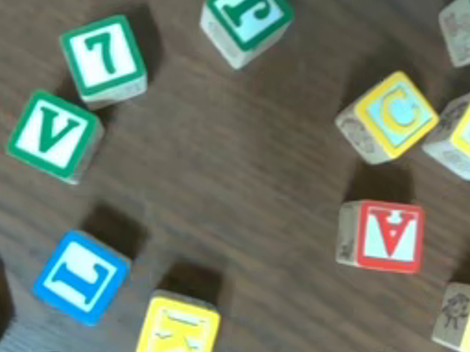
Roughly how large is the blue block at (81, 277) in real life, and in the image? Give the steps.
True size ≈ 3.2 cm
Opposite edges: (62, 310), (102, 244)
Apparent size = √((102 − 62)² + (310 − 244)²) = 77 px
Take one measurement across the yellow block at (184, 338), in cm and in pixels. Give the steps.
True size ≈ 3.1 cm
Opposite edges: (142, 327), (213, 346)
Apparent size = √((213 − 142)² + (346 − 327)²) = 73 px
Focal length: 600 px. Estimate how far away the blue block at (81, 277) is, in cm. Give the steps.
Depth = focal length × true size ÷ apparent size = 600 × 3.2 ÷ 77 = 24.9 cm
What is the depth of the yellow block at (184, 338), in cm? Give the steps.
Depth = focal length × true size ÷ apparent size = 600 × 3.1 ÷ 73 = 25.5 cm
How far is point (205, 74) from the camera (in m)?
0.292
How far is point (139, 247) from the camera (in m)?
0.282
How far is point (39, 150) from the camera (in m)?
0.252
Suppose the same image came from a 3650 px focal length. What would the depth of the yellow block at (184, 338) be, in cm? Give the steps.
Depth = focal length × true size ÷ apparent size = 3650 × 3.1 ÷ 73 = 155.0 cm
